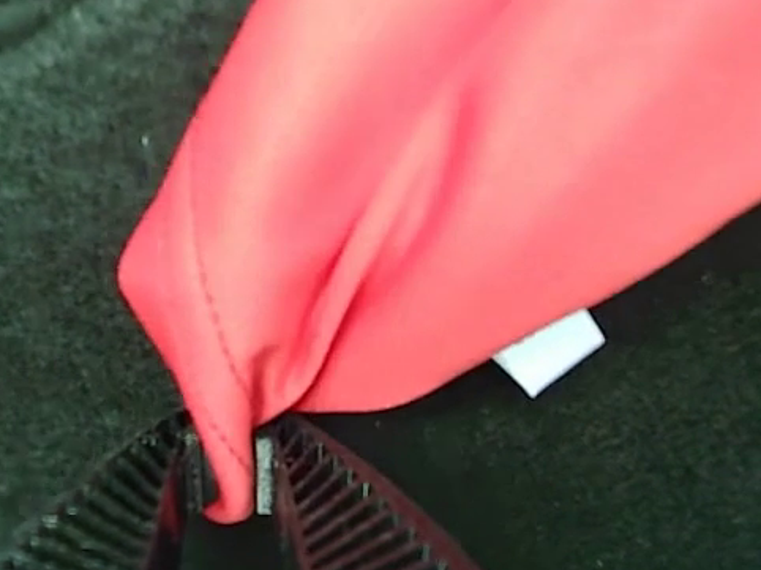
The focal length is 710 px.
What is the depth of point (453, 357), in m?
0.125
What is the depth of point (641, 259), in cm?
12.0
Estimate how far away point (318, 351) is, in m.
0.123
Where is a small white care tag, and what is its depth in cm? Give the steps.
Pixel: (547, 354)
Edges: (514, 377), (594, 320)
Span in pixels = √((594 - 514)² + (377 - 320)²) = 98 px
Real span ≈ 1.8 cm
Depth = focal length × real span / span in pixels = 710 × 1.8 / 98 = 13.0 cm
